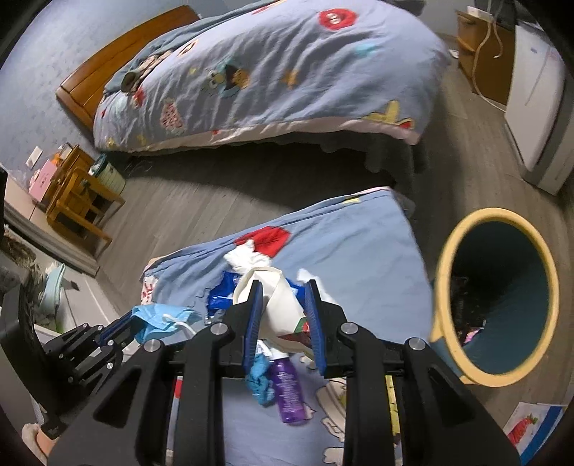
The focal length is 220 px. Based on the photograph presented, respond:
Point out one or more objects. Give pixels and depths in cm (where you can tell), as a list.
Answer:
- mask [161,319]: 17.3 cm
- purple bottle [289,390]: 22.0 cm
- wooden chair [79,200]
- blue wrapper [224,290]: 31.1 cm

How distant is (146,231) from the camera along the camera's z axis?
2.889 feet

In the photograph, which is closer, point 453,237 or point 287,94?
point 453,237

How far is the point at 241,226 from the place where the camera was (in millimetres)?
701

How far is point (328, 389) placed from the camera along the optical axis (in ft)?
0.75

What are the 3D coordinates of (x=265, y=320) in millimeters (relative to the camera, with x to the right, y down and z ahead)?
(-11, 50, 122)

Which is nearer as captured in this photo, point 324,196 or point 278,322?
point 278,322

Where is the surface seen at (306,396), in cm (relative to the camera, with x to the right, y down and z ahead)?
(2.9, 21.2, 23.1)

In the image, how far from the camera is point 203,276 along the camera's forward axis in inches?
14.31

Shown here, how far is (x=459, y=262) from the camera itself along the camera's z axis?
0.33m

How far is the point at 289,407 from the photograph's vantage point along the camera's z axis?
20.6cm

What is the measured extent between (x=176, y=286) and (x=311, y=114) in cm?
41.2

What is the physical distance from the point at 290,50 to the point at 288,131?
7.42 inches

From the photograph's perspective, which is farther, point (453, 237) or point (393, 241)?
point (393, 241)

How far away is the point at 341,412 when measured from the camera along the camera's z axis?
0.21 meters

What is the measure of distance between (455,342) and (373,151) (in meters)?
0.42

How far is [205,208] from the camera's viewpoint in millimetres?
801

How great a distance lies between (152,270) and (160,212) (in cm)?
59.8
